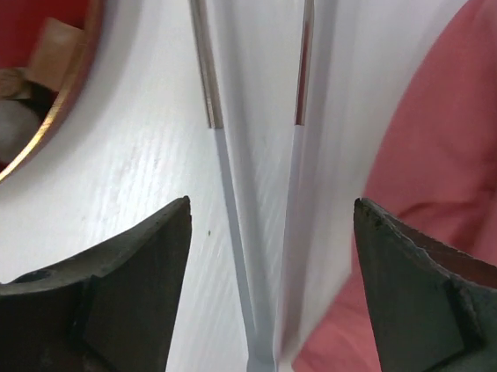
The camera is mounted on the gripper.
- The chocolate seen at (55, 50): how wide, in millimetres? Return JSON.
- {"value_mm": 22}
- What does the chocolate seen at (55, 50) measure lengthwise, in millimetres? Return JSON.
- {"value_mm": 35}
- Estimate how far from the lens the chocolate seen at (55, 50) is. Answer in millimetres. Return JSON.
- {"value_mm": 202}
